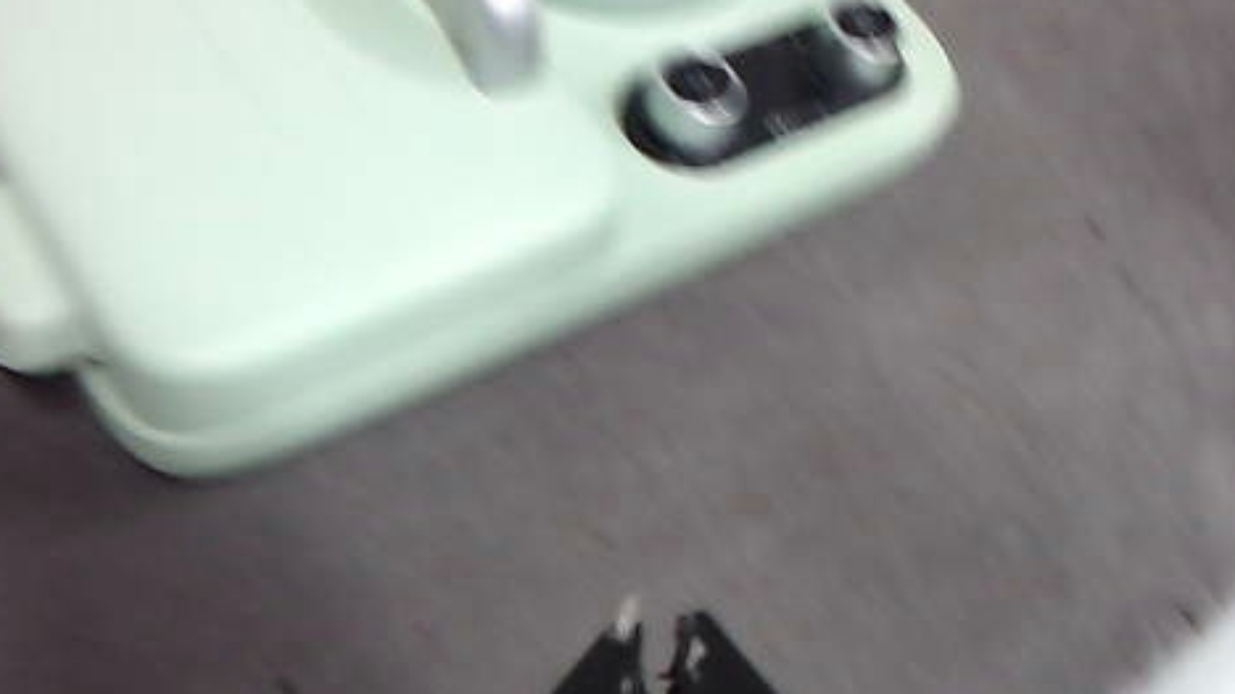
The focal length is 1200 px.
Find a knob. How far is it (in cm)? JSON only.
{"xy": [697, 101], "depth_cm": 42.7}
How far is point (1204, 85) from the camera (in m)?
0.63
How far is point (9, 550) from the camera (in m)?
0.36
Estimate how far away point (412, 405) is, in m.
0.42
